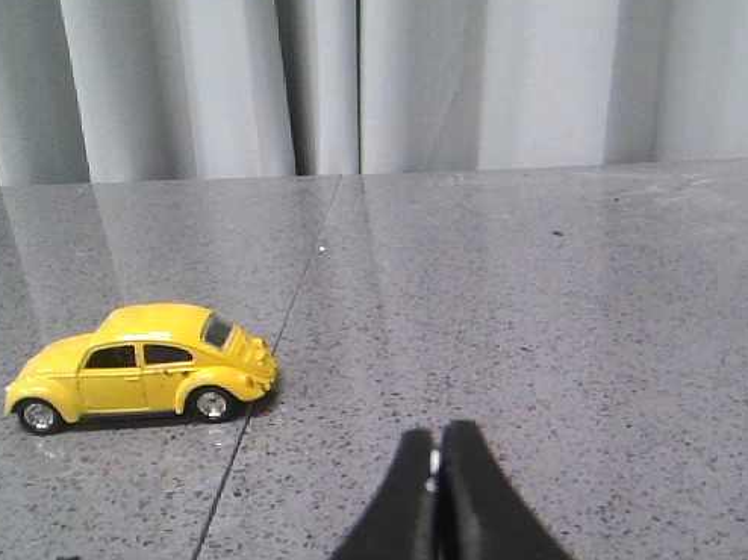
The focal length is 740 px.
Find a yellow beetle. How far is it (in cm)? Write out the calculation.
Pixel: (161, 356)
Edge pixels: (136, 306), (143, 410)
Apparent size = sqrt((143 - 136)**2 + (410 - 306)**2) = 104 px
Actual size ~ 4.5 cm
Depth = focal length * actual size / apparent size = 740 * 4.5 / 104 = 32.0 cm
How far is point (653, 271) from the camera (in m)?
0.448
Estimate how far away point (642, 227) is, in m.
0.523
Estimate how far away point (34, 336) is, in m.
0.396
